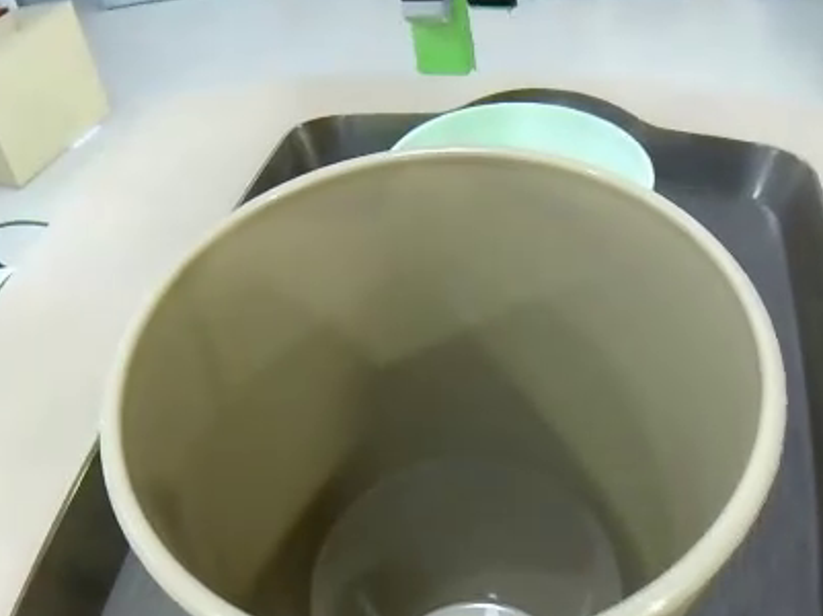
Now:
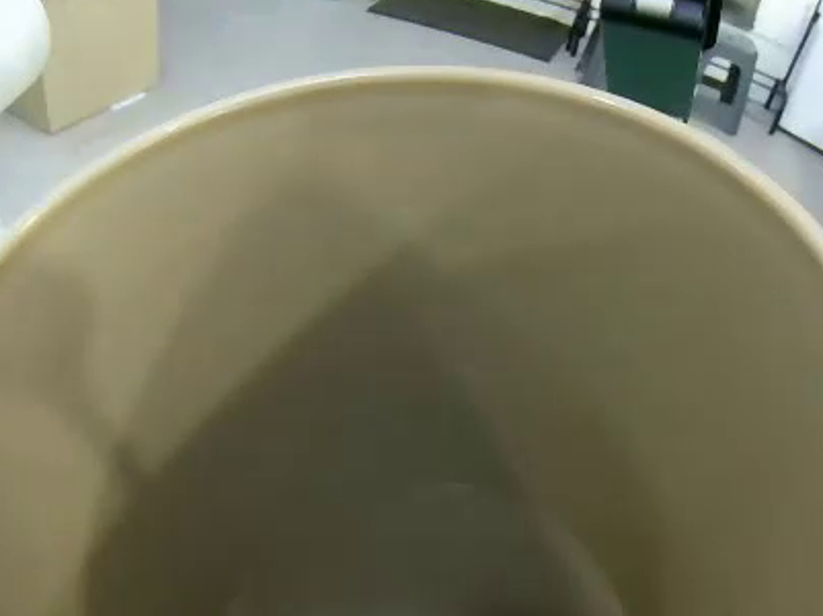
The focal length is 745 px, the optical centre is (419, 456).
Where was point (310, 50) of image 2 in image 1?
[248, 38]
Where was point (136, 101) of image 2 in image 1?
[94, 134]
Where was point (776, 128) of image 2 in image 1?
out of view
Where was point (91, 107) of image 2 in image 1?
[51, 153]
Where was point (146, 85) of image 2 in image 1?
[99, 118]
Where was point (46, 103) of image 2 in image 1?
[5, 159]
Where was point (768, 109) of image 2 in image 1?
out of view
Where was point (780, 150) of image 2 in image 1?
out of view
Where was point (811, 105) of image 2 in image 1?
out of view
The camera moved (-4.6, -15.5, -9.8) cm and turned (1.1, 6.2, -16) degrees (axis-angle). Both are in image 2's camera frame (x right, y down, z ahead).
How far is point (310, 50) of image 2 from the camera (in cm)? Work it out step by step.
In image 1: (248, 38)
Lens distortion: too large to triangulate
Depth ≈ 274.0 cm
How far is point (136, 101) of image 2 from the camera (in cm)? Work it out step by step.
In image 1: (94, 134)
Lens distortion: too large to triangulate
Depth ≈ 235.7 cm
